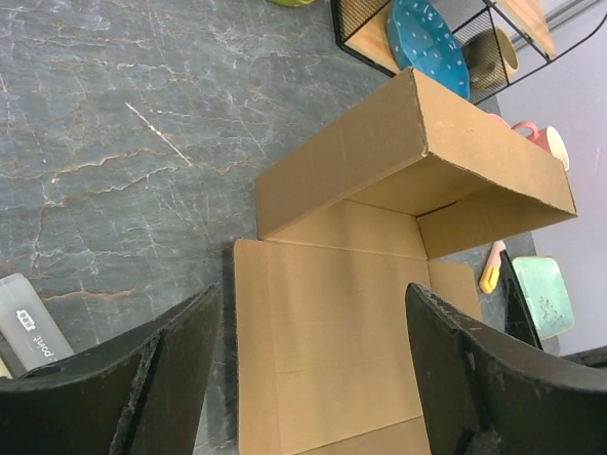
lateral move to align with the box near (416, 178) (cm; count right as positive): 10.4
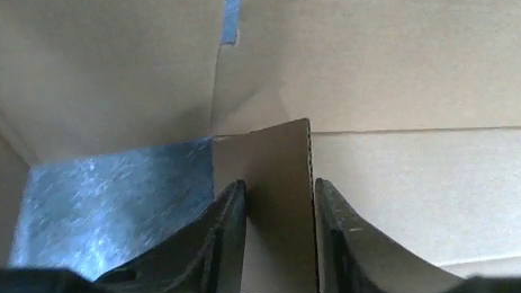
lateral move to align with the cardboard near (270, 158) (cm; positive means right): -0.3
